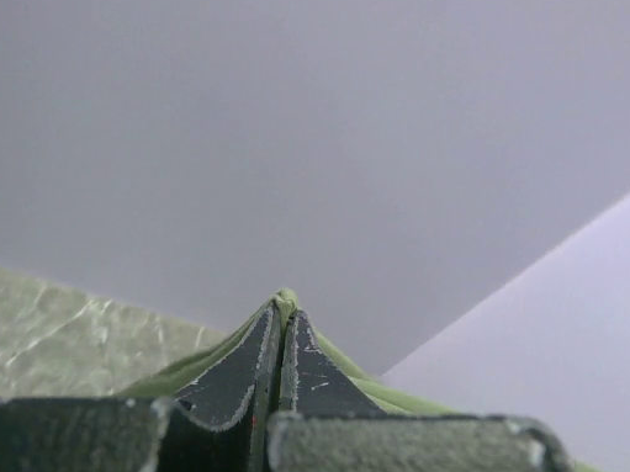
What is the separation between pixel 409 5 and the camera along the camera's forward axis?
0.58 meters

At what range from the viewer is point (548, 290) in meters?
0.96

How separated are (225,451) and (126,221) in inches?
28.08

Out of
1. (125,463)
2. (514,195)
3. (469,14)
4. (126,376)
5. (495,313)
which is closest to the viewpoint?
(125,463)

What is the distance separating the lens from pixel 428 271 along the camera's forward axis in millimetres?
939

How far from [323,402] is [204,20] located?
1.807 ft

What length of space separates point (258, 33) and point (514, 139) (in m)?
0.43

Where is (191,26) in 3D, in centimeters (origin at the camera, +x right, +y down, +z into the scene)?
(-13.8, -23.3, 54.5)

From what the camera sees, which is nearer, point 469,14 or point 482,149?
point 469,14

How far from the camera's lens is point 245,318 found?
920 mm

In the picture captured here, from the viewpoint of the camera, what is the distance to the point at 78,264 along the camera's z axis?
74.0cm

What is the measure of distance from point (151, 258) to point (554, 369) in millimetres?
749

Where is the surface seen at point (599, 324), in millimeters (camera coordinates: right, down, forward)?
(510, 159, 858)

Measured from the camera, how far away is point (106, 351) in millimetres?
730

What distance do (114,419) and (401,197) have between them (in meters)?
0.78

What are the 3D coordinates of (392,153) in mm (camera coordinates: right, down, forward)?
(115, -122, 724)

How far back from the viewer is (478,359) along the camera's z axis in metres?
1.01

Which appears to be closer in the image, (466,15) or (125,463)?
(125,463)

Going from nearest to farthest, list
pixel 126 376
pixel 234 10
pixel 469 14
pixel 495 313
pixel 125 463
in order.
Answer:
pixel 125 463 < pixel 234 10 < pixel 469 14 < pixel 126 376 < pixel 495 313

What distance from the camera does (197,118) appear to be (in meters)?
0.62

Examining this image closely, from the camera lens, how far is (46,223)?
2.220 ft

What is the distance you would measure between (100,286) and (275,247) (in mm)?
296

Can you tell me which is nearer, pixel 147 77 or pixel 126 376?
pixel 147 77
